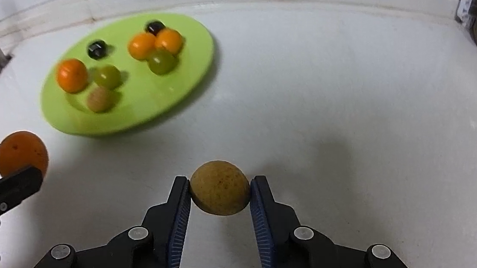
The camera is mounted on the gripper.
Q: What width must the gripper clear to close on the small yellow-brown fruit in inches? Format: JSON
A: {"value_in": 1}
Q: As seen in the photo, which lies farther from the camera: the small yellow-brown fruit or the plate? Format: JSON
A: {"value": "plate"}
